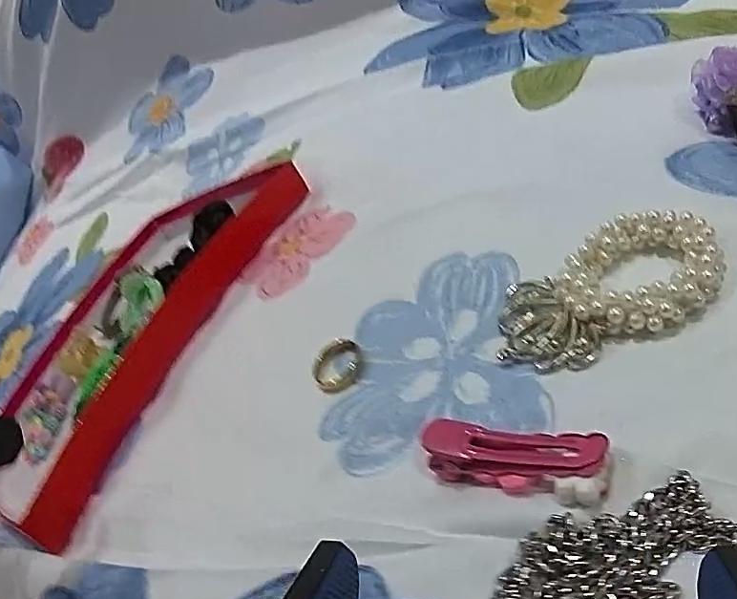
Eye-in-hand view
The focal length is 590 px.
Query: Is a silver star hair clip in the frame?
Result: No
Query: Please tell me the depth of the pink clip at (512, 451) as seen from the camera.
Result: That's 16.5 cm.
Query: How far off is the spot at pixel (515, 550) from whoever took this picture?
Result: It's roughly 14.6 cm from the lens.
